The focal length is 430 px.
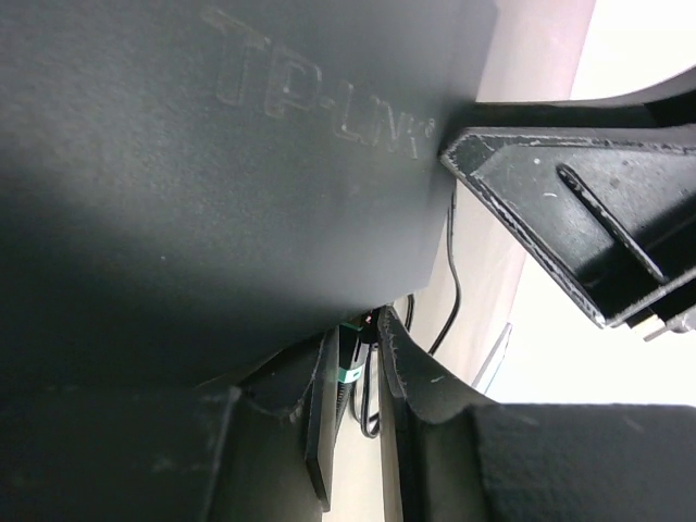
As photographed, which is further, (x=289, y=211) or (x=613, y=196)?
(x=613, y=196)

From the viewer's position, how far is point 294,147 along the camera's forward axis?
0.283ft

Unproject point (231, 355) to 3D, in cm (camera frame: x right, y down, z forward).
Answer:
(-2.3, 1.8, 8.1)

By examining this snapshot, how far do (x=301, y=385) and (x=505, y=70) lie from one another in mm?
227

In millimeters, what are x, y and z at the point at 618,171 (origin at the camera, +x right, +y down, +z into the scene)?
(79, -27, 126)

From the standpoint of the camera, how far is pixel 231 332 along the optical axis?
78mm

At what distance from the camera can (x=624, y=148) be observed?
0.404 ft

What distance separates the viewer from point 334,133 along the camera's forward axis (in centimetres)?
9.3

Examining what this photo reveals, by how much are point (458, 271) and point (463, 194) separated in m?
0.069

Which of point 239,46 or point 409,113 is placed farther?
point 409,113

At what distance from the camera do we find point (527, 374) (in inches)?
31.26

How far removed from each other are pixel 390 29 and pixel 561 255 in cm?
9.0

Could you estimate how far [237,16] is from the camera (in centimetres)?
6.5

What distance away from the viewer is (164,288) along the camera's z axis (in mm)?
62

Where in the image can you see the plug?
(349, 370)

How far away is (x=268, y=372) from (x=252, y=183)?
39 millimetres

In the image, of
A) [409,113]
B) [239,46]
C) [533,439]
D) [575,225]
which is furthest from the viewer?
[575,225]

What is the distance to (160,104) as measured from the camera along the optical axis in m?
0.061
